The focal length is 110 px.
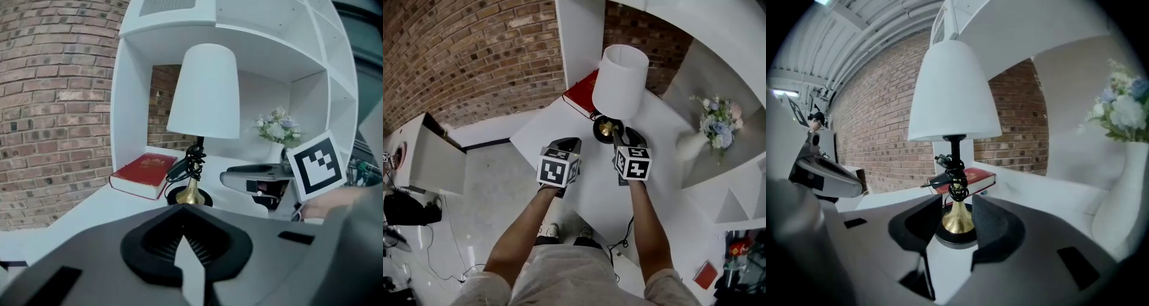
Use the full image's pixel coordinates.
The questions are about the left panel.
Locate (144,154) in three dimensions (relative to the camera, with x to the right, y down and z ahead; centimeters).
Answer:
(-23.5, 1.0, 50.7)

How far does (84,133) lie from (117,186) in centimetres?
35.4

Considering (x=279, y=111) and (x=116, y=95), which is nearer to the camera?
(x=116, y=95)

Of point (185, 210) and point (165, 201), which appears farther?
point (165, 201)

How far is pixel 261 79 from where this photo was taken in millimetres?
615

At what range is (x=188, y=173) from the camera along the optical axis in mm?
258

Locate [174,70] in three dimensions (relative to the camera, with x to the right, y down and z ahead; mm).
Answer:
(-104, -566, 625)

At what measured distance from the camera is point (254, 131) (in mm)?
745

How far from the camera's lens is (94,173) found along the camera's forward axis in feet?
1.489

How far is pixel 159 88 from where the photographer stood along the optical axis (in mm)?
598

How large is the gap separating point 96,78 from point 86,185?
0.567 metres

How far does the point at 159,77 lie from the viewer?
56.7 centimetres

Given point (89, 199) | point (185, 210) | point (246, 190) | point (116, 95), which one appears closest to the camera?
point (185, 210)

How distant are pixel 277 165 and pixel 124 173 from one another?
1.333 feet

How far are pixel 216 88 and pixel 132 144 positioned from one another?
0.386m

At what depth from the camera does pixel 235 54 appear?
29.6 centimetres

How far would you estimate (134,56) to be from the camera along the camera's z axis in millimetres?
283
